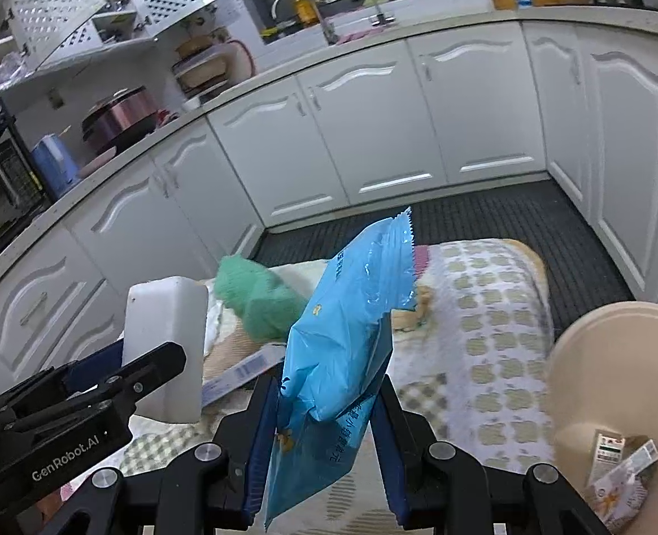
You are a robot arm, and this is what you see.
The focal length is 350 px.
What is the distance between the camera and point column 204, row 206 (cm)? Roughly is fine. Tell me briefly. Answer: In camera coordinates, point column 204, row 206 has a depth of 132cm.
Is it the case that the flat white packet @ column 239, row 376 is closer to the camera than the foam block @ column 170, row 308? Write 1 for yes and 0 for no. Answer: 0
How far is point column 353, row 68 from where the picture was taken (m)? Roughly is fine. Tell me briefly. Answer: Relative to the camera, point column 353, row 68 sits at a depth of 1.19m.
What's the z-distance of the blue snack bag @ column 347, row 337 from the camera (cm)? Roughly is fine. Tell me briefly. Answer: The blue snack bag @ column 347, row 337 lies at roughly 9cm from the camera.
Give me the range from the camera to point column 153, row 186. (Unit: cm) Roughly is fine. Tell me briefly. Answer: Point column 153, row 186 sits 107cm from the camera.
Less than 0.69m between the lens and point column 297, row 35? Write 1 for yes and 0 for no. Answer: 0
